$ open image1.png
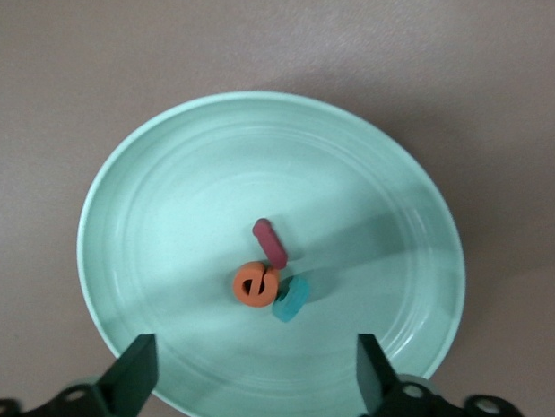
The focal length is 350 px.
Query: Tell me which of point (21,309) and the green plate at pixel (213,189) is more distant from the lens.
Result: point (21,309)
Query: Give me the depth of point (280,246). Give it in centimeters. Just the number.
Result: 18.5
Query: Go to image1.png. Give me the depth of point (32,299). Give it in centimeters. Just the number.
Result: 22.9
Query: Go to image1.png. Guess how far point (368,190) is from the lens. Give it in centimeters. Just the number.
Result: 16.8
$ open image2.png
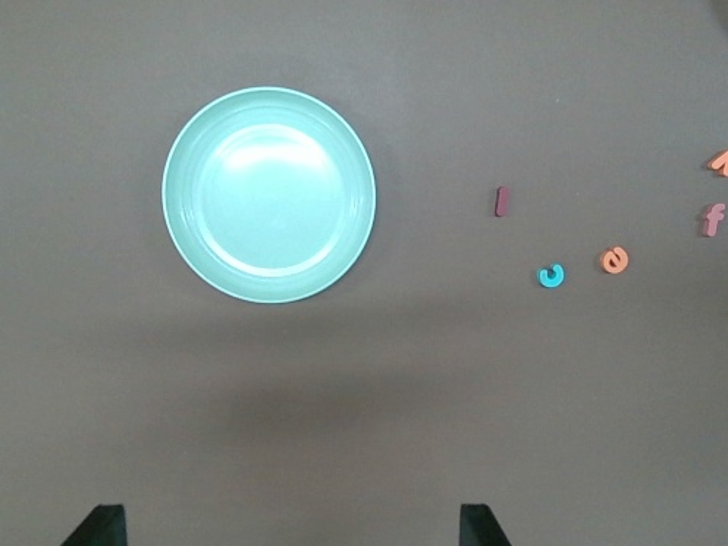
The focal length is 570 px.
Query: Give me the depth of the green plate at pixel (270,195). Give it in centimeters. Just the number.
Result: 54.2
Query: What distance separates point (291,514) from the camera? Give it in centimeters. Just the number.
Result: 59.5
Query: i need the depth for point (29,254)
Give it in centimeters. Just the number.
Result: 53.2
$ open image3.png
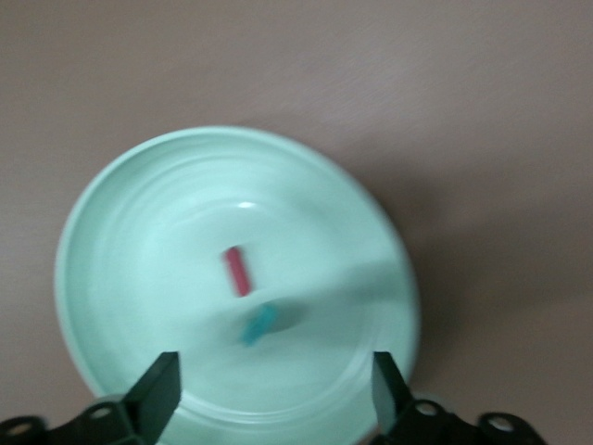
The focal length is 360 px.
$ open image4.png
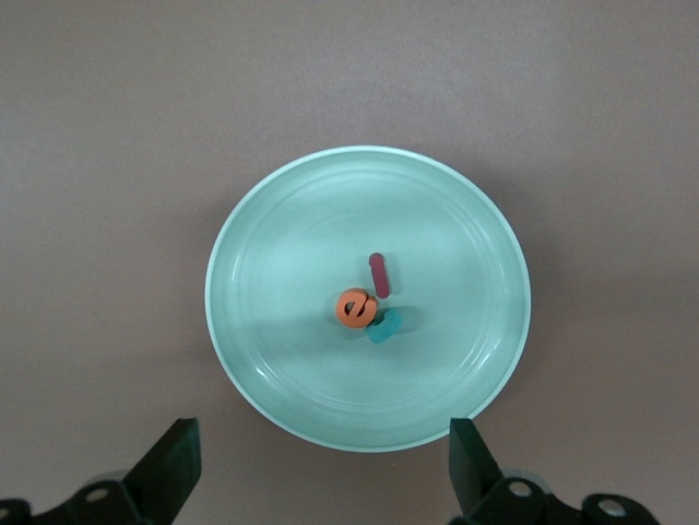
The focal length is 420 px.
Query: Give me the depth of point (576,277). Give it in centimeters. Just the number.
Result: 26.9
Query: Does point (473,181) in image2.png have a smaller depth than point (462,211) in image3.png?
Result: No
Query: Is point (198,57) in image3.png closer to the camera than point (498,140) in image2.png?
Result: Yes
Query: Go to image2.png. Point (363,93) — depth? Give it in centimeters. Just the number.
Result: 54.3
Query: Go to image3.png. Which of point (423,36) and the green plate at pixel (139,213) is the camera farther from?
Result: green plate at pixel (139,213)
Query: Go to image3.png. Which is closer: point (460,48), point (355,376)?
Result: point (460,48)
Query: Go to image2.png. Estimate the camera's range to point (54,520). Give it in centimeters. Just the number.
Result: 57.1
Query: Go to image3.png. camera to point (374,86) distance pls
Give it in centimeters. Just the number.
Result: 17.8
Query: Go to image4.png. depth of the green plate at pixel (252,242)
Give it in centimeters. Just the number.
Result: 26.3
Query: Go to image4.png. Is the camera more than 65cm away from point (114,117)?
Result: No
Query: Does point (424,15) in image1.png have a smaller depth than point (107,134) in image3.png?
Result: Yes
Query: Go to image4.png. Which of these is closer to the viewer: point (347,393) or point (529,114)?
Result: point (529,114)
